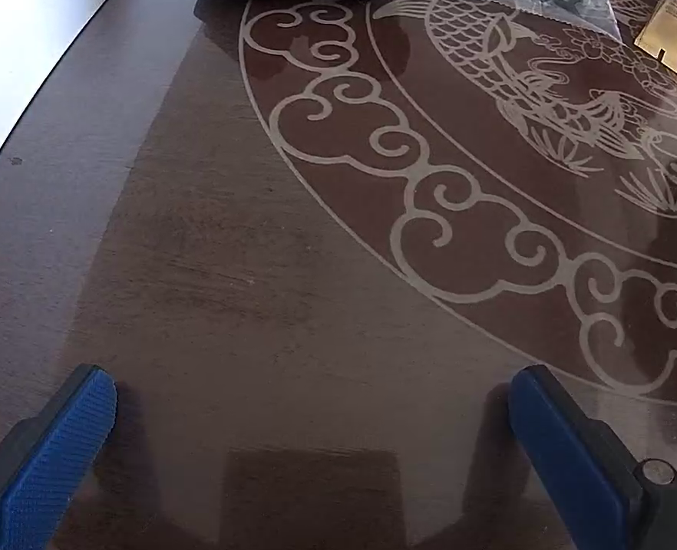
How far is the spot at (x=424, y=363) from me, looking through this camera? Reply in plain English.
Approximately 12.3 cm.
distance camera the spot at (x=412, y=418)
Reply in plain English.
Approximately 11.7 cm.
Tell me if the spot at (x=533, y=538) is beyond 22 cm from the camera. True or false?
false
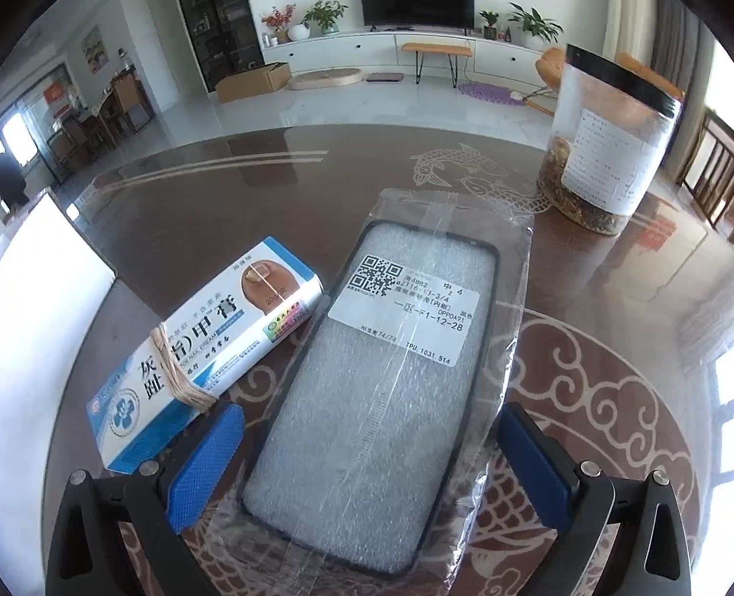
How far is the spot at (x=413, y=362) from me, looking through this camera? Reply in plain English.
Approximately 11.2 cm.
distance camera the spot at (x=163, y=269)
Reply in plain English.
Approximately 17.1 cm.
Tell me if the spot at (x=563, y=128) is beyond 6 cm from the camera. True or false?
true
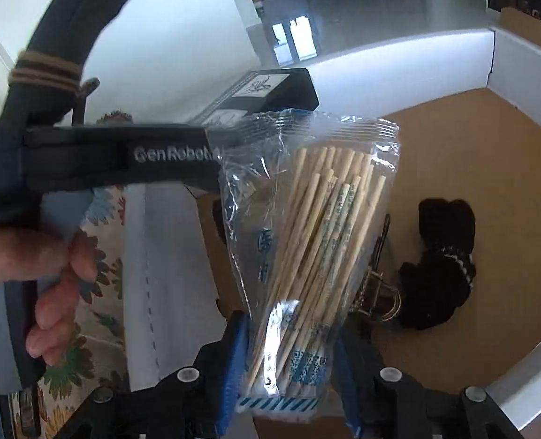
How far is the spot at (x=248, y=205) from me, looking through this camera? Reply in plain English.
Approximately 11.5 cm.
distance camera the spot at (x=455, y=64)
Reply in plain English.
Approximately 27.5 cm.
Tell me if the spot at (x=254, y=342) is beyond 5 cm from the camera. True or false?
true
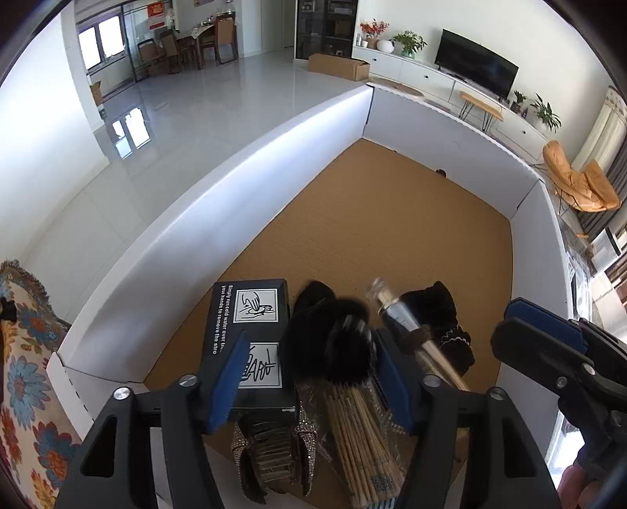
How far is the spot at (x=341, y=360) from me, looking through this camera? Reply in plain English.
Approximately 10.0 cm.
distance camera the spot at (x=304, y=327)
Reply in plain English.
Approximately 10.9 cm.
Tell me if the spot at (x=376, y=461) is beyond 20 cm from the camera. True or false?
false
